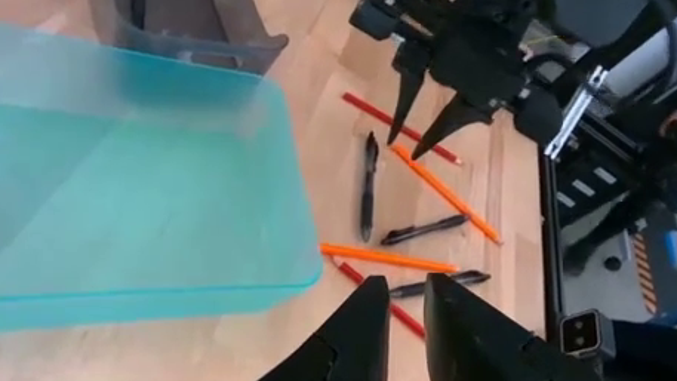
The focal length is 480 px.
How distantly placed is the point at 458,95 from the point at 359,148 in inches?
6.06

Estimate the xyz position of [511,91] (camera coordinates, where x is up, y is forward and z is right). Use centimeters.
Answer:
(7.0, 33.9, 12.3)

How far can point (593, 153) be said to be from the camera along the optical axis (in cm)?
81.4

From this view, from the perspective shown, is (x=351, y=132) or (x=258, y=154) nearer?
(x=258, y=154)

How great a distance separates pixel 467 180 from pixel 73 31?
438mm

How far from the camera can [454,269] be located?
19.26 inches

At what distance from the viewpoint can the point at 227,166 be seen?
42.4 centimetres

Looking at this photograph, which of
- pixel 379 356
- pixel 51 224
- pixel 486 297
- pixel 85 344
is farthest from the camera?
pixel 486 297

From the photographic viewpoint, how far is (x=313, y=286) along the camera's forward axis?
40.1cm

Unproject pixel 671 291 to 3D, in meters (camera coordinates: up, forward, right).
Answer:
(-0.485, 2.218, 1.607)

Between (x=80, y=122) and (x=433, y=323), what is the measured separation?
368 mm

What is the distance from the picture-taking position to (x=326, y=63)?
22.44 inches

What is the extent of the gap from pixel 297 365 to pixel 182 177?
35.6 centimetres

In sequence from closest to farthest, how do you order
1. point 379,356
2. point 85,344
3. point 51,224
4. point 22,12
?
point 379,356
point 85,344
point 51,224
point 22,12

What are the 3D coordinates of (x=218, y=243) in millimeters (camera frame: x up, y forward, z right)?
(-42, 380, -94)

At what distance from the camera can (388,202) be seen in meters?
0.499

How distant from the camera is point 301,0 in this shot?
0.614 m

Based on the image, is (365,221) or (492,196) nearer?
(365,221)

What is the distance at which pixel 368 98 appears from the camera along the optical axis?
57.6 cm

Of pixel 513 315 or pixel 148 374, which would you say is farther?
pixel 513 315

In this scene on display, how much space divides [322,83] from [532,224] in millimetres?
321

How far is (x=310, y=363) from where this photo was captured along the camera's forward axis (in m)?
0.064

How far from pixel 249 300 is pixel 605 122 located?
0.773 m
